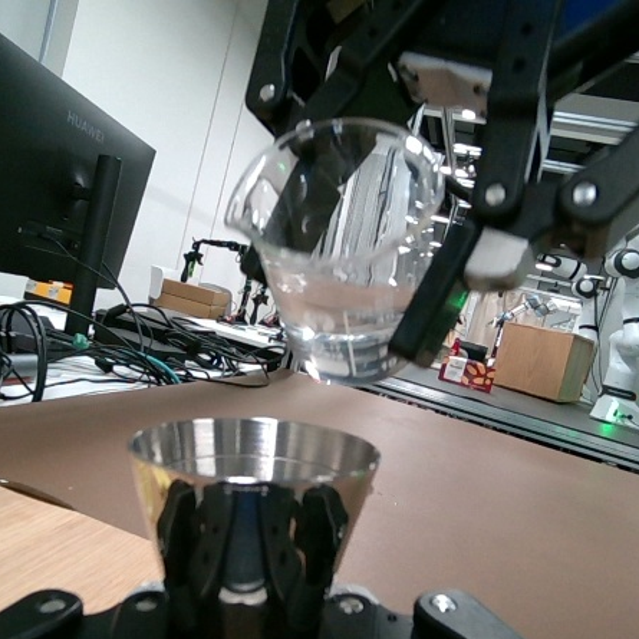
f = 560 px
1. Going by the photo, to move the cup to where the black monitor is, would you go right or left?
Left
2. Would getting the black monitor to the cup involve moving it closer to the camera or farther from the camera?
Closer
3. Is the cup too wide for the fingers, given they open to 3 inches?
No
